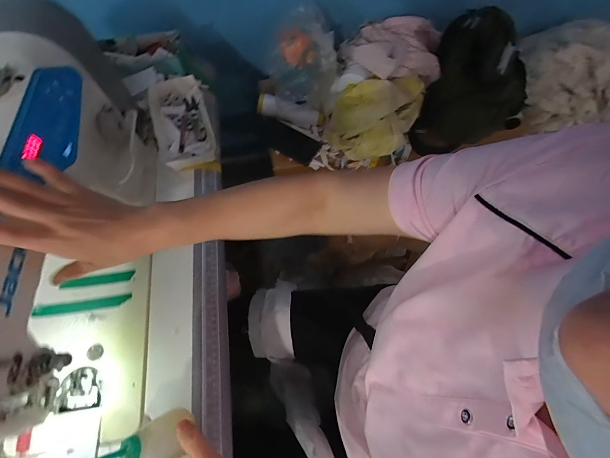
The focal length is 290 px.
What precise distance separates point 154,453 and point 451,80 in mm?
839

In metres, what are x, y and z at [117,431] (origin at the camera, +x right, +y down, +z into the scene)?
(-0.243, 0.261, 0.380)

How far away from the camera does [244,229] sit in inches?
14.28

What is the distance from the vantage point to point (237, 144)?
1.034 metres

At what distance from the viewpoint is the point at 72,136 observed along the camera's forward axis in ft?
1.182

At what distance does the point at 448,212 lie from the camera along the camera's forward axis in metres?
0.265

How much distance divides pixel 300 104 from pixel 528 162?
1.990ft

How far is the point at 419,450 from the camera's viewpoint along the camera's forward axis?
269mm

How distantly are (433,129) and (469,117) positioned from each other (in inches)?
3.17

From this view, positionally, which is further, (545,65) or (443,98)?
(545,65)

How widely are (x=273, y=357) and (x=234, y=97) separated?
2.426 feet

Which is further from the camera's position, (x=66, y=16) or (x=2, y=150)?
(x=66, y=16)

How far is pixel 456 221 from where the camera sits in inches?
9.95

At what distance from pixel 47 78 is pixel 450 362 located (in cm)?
53.2

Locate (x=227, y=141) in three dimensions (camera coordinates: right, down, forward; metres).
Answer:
(-0.271, -0.303, 1.021)

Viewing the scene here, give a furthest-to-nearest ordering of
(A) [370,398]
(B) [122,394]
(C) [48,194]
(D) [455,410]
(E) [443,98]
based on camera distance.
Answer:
(E) [443,98], (B) [122,394], (A) [370,398], (C) [48,194], (D) [455,410]

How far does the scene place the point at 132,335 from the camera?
432 millimetres

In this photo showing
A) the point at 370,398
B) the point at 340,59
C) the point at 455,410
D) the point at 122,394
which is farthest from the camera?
the point at 340,59

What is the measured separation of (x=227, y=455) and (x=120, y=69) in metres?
0.662

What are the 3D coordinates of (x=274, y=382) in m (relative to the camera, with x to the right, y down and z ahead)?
(-0.068, 0.350, 0.668)

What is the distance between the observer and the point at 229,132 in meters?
0.997

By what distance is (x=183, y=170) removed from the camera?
0.531m
